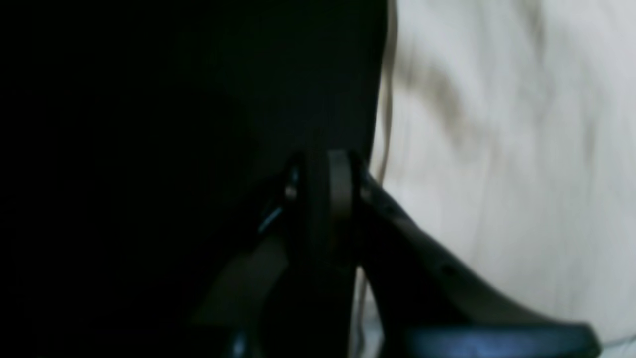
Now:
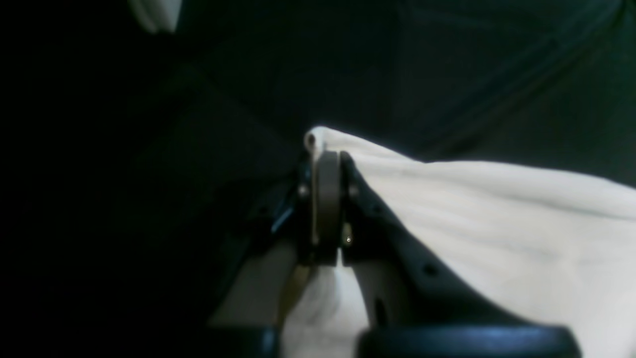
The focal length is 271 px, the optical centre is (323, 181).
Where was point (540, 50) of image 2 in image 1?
out of view
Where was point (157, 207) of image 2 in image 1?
[247, 24]
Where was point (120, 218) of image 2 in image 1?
[210, 38]
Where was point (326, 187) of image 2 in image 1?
moved
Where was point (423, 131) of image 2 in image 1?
out of view
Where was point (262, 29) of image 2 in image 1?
out of view
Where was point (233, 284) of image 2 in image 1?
on the gripper
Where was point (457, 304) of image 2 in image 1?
on the gripper
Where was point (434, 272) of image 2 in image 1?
on the gripper
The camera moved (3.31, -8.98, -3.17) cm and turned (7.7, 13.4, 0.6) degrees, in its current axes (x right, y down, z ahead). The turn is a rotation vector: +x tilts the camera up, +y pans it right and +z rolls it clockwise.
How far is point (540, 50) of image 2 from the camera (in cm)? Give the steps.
In image 1: out of view, so can't triangulate
Depth by eye ≈ 25.8 cm
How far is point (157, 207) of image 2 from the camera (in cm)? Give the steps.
In image 1: (247, 24)
Lens distortion: small
Corrected for the turn = (247, 24) rotated by (-7.7, -13.4, -0.6) degrees = (179, 58)
Shift in y = 58 - 207 = -149 px
Pixels from centre = 58 - 181 = -123 px
Depth = (focal length · move down - pixels from centre · move ahead) / shift = (271 · (-8.98) - (-123) · (-3.17)) / (-149) = (-2433.58 - 389.91) / (-149) = -2823.49 / (-149) = 18.9 cm
